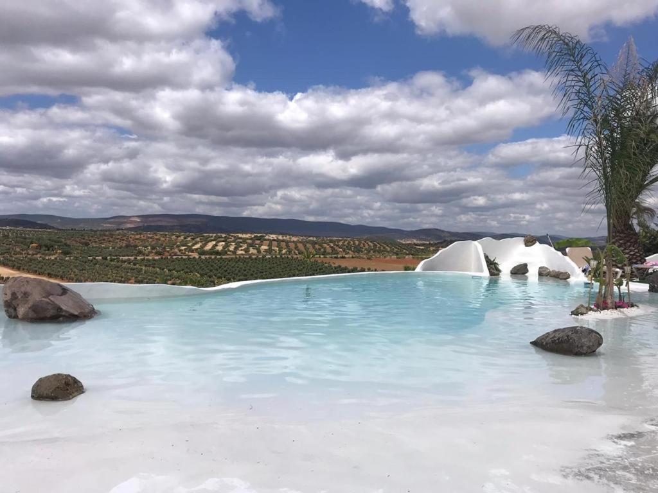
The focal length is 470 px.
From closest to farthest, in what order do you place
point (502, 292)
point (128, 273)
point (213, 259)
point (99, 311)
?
point (99, 311) < point (502, 292) < point (128, 273) < point (213, 259)

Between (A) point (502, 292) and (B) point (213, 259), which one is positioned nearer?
(A) point (502, 292)

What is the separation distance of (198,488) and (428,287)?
51.9ft

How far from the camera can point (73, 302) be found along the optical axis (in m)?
10.5

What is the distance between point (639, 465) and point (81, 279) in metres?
20.1

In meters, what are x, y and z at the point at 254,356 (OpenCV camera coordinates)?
(-1.14, 1.68, 7.22)

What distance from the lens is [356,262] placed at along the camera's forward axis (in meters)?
36.7

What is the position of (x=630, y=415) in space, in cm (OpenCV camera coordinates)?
(293, 164, 461)

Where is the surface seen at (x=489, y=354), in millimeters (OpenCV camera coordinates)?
(2563, 1724, 7555)

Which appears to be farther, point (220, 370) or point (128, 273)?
point (128, 273)

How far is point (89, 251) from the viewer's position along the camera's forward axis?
39.1 meters

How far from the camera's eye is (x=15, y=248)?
35969 millimetres

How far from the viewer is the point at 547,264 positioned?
2361cm

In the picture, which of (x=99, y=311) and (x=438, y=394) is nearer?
(x=438, y=394)

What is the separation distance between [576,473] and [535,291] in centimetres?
1471

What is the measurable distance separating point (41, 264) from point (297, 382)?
24.4m

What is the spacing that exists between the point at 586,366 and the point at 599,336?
951 millimetres

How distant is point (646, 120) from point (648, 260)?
27.7 ft

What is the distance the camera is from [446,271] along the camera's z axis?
24.2 m

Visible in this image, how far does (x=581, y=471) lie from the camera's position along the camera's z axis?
10.8 ft

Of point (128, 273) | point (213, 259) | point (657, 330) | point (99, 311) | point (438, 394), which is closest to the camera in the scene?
point (438, 394)

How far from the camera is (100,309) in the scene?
1165 centimetres

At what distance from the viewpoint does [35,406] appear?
490 centimetres
